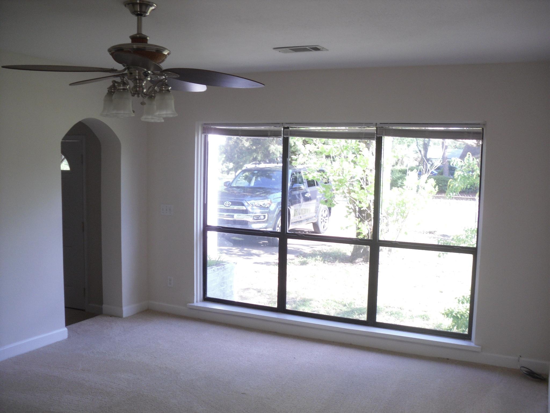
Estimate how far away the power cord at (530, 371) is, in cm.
429.3
